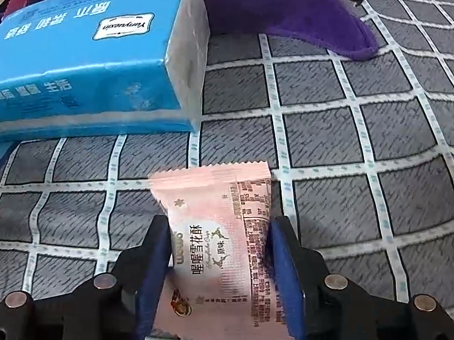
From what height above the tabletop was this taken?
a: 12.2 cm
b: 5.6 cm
a: 12.2 cm
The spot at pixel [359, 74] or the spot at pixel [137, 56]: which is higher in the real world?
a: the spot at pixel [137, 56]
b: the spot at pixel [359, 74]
a: the spot at pixel [137, 56]
